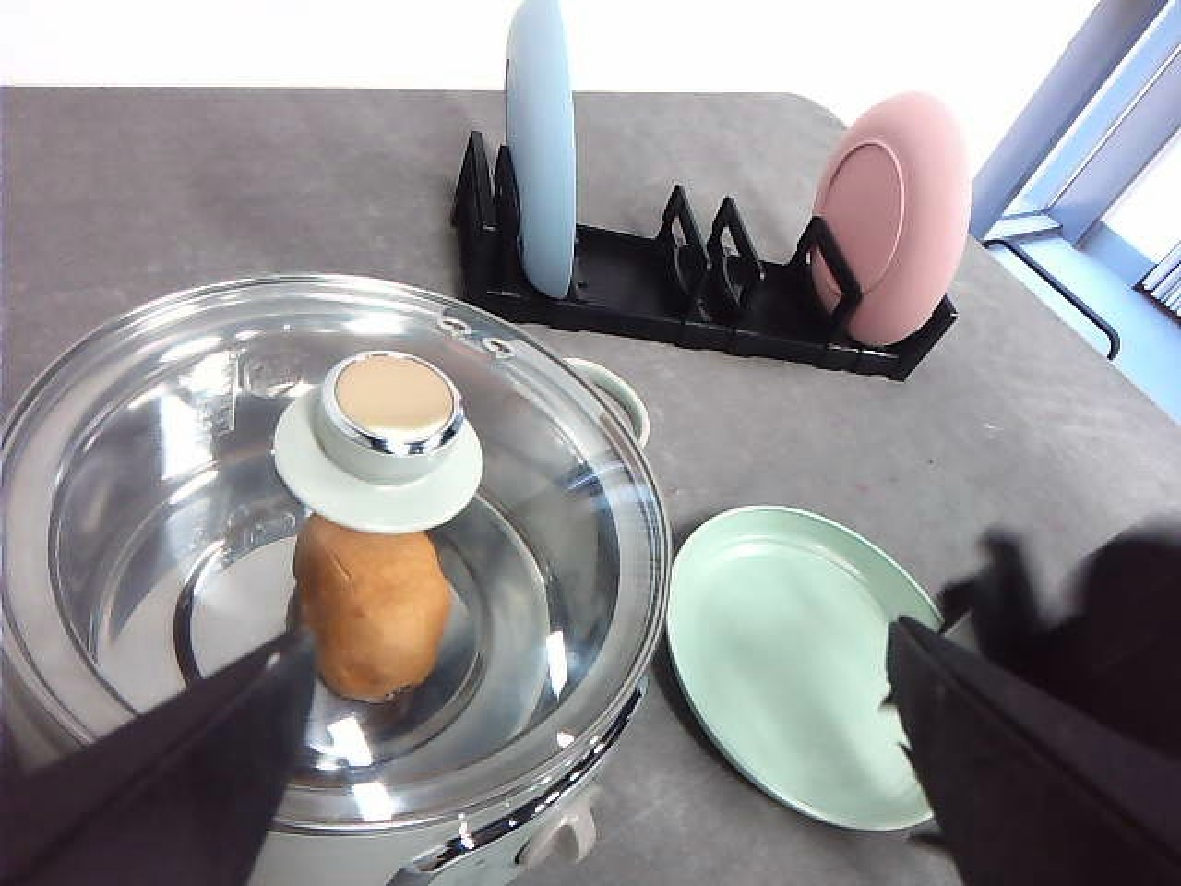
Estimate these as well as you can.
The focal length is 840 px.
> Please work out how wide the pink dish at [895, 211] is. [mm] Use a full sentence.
The real width of the pink dish at [895, 211] is roughly 120 mm.
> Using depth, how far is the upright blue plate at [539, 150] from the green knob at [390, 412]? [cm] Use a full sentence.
Between the upright blue plate at [539, 150] and the green knob at [390, 412], the distance is 29.1 cm.
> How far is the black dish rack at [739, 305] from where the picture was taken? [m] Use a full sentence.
The camera is separated from the black dish rack at [739, 305] by 0.683 m.
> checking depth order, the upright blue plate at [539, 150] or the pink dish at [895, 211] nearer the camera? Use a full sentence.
Between the upright blue plate at [539, 150] and the pink dish at [895, 211], the one closer to the camera is the upright blue plate.
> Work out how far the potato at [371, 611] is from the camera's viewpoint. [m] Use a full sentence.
From where the picture was taken, the potato at [371, 611] is about 0.333 m away.
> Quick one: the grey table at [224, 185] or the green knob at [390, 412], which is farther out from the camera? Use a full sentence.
Depth comparison of the green knob at [390, 412] and the grey table at [224, 185]: the farther is the grey table.
